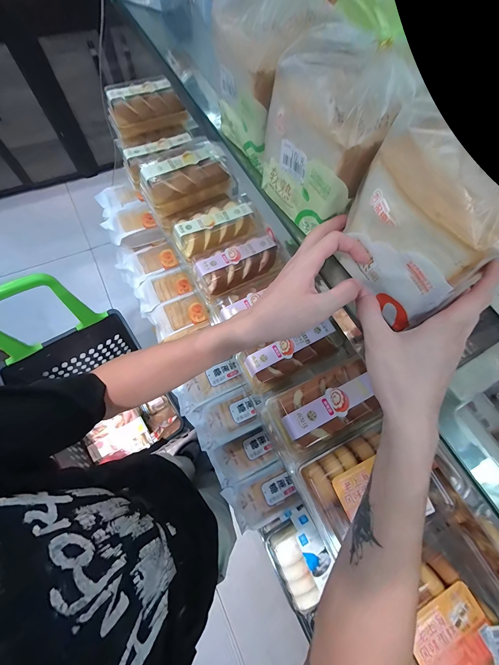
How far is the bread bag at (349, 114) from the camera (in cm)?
25.7
